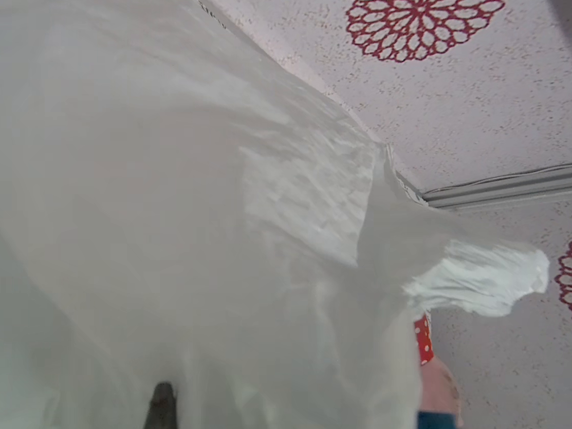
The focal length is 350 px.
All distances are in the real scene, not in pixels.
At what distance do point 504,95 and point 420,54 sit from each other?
0.516ft

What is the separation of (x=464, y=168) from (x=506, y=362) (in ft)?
1.125

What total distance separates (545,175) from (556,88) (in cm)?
23.3

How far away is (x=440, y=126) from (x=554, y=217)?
0.962 ft

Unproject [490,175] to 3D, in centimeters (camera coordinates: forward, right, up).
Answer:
(82.5, 38.1, 7.5)

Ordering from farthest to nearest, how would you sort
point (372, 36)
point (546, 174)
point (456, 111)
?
point (546, 174)
point (456, 111)
point (372, 36)

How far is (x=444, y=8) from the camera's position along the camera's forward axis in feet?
1.673

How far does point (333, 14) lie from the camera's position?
508 mm

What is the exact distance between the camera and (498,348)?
0.790m

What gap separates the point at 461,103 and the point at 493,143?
127 millimetres

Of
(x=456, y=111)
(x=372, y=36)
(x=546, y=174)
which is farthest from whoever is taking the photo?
(x=546, y=174)

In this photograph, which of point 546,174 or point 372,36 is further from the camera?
point 546,174

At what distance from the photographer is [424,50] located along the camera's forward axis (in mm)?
565

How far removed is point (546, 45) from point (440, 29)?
0.434ft

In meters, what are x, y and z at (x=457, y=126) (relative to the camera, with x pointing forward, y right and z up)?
(0.705, 0.280, 0.145)

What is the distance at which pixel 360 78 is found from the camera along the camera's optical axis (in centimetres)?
61.0

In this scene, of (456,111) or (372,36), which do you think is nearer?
(372,36)

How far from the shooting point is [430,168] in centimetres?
82.0

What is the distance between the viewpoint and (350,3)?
0.495 m

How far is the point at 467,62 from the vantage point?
0.584 meters

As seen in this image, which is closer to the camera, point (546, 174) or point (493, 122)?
point (493, 122)

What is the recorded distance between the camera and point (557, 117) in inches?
26.68

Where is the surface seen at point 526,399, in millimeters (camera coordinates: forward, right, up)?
(742, 388, -295)
